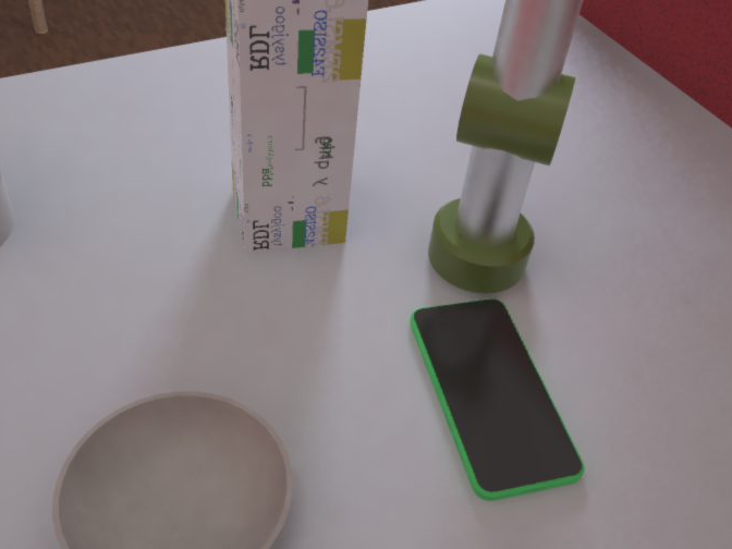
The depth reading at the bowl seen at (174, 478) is 18 inches.
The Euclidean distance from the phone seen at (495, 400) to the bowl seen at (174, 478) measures 8 inches.
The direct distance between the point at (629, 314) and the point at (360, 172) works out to 9 inches.
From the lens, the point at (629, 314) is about 22 inches away.
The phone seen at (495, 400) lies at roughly 20 inches from the camera.
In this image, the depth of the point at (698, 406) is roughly 20 inches.
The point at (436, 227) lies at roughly 22 inches from the camera.
